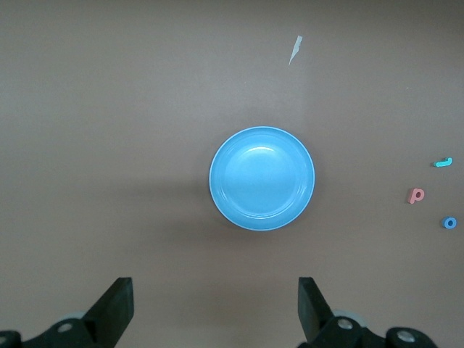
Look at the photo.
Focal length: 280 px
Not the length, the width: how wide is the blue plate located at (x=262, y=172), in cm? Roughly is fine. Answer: 20 cm
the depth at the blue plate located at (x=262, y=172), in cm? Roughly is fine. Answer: 54 cm
